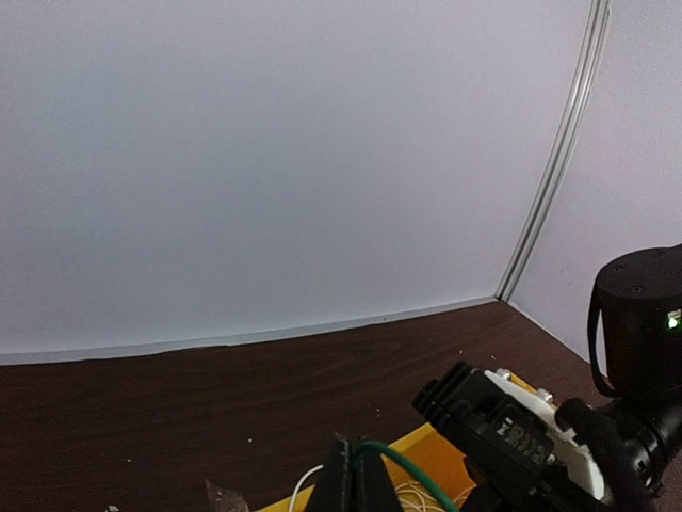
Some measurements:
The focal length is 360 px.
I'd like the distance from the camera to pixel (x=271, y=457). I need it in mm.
283 millimetres.

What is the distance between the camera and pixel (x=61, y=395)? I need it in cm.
25.4 centimetres.

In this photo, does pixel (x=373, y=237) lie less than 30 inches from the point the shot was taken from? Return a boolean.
True

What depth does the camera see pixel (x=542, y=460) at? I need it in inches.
3.9 inches.

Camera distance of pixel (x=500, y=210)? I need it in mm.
639 millimetres.

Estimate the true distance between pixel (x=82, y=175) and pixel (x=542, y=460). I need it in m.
0.383 metres.

